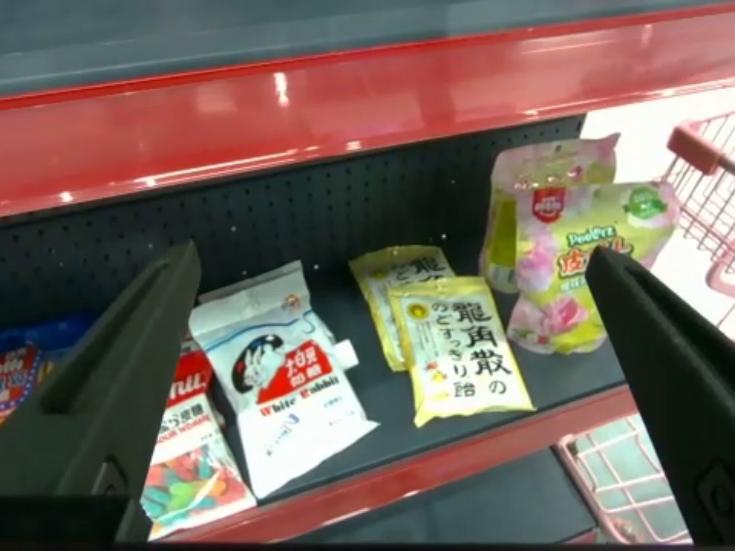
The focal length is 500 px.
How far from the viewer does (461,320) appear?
0.616 m

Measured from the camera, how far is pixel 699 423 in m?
0.089

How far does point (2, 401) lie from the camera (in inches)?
20.15

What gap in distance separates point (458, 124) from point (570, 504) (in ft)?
2.834

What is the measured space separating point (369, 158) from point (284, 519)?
1.357 feet

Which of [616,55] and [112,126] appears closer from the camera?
[112,126]

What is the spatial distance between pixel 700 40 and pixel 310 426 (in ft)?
1.441

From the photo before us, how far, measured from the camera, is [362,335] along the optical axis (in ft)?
2.043

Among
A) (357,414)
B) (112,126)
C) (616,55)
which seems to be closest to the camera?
(112,126)

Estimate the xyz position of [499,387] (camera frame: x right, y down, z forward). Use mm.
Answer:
(147, 126, 560)

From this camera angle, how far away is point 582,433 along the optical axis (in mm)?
599

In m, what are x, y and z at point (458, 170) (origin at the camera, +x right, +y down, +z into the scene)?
(0.121, -0.140, 0.676)

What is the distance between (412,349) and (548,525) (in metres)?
0.511

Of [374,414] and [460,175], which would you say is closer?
[374,414]

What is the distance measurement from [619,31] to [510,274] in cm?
43.7

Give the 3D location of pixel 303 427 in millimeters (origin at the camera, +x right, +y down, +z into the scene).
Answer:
(-66, 157, 512)

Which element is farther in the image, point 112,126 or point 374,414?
point 374,414

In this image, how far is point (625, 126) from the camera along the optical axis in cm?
67.5

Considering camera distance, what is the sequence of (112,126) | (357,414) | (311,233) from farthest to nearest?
(311,233) > (357,414) > (112,126)

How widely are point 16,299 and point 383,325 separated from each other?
429mm

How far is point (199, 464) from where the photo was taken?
48.4cm

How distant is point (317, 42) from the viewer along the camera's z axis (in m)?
0.201

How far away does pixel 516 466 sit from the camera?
913mm
